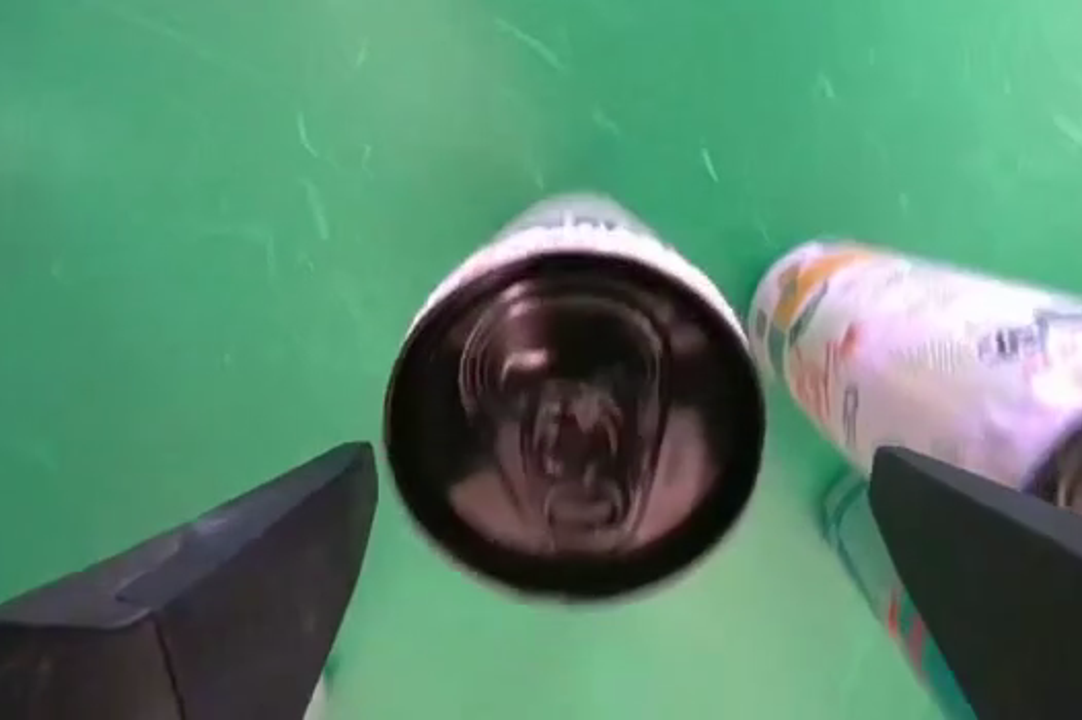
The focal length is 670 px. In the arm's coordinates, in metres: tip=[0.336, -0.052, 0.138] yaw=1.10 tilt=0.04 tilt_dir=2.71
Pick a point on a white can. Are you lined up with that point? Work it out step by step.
White can: at (955, 363)
Spot straight below the gripper: (626, 471)
Gap right in the picture: about 0.064 m
Gap up in the picture: about 0.013 m
Picture right, in the arm's axes = (cos(yaw), sin(yaw)) = (cos(1.10), sin(1.10)) = (0.454, 0.891)
Picture up, in the arm's axes = (-sin(yaw), cos(yaw)) = (-0.891, 0.454)
Move = gap right * picture right + gap up * picture up = 0.064 * (0.454, 0.891) + 0.013 * (-0.891, 0.454) = (0.017, 0.063) m
Goal = tip + move = (0.336, -0.052) + (0.017, 0.063) = (0.353, 0.011) m
Length of the move = sqrt(0.017^2 + 0.063^2) = 0.065 m
Lined up (within 0.02 m)? 0.065 >= 0.02, so no
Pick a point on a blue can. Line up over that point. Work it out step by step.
Blue can: at (850, 521)
Spot straight below the gripper: (626, 471)
Gap right in the picture: about 0.099 m
Gap up in the picture: about -0.087 m
Picture right, in the arm's axes = (cos(yaw), sin(yaw)) = (cos(1.10), sin(1.10)) = (0.454, 0.891)
Picture up, in the arm's axes = (-sin(yaw), cos(yaw)) = (-0.891, 0.454)
Move = gap right * picture right + gap up * picture up = 0.099 * (0.454, 0.891) + (-0.087) * (-0.891, 0.454) = (0.122, 0.049) m
Goal = tip + move = (0.336, -0.052) + (0.122, 0.049) = (0.458, -0.003) m
Length of the move = sqrt(0.122^2 + 0.049^2) = 0.131 m
Lined up before the move (within 0.02 m)? 0.131 >= 0.02, so no
